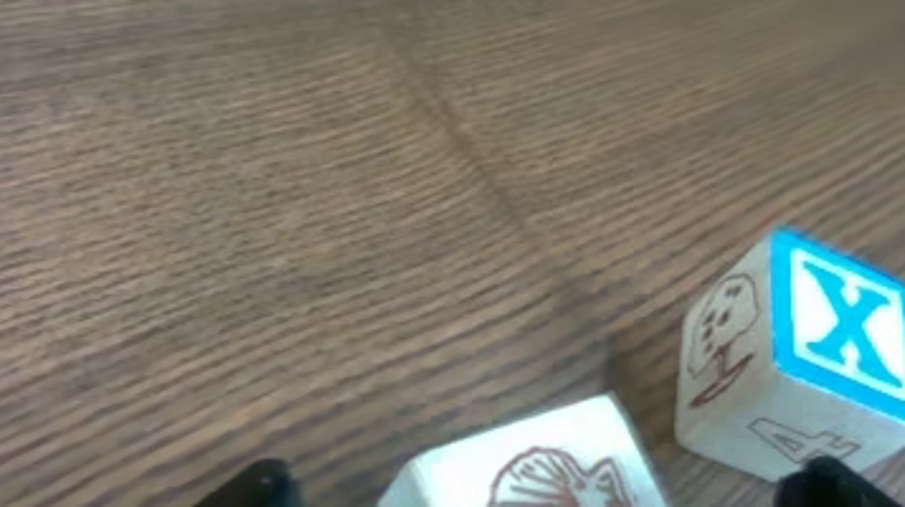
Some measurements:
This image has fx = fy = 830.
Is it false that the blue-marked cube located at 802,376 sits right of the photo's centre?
no
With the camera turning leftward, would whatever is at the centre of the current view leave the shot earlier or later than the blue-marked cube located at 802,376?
later
